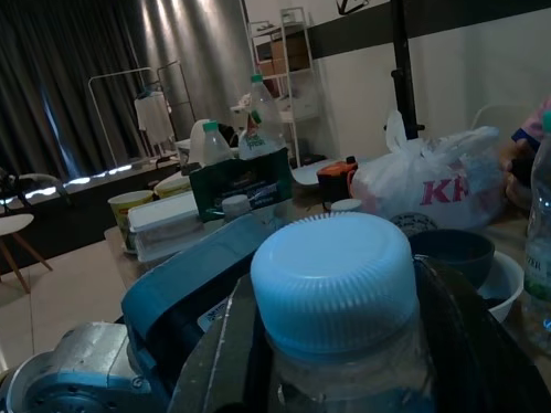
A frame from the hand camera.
How far from the camera would you say the spot at pixel x=141, y=298 is? Reply in plain English. The camera sees the spot at pixel x=141, y=298 at a depth of 0.154 metres.
Can you see whether the cap seen at x=332, y=277 or the spot at pixel x=394, y=190 is farther from the camera? Reply in plain English. Ranking the cap seen at x=332, y=277 and the spot at pixel x=394, y=190 by depth, the farther comes out as the spot at pixel x=394, y=190.
Does the camera see the spot at pixel x=369, y=353 from a shorter distance than the spot at pixel x=500, y=170? True or false? True.
Which is the more faraway one, the spot at pixel x=528, y=325 or the spot at pixel x=187, y=370? Reply in plain English. Of the spot at pixel x=528, y=325 and the spot at pixel x=187, y=370, the camera is farther from the spot at pixel x=528, y=325.
Measure the cap seen at x=332, y=277 to the spot at pixel x=187, y=370, straight line. Reply in plain English. The spot at pixel x=187, y=370 lies at a distance from the cap seen at x=332, y=277 of about 0.026 metres.
Report the depth value at the spot at pixel x=146, y=220. Reply in plain English. The spot at pixel x=146, y=220 is at a depth of 0.821 metres.
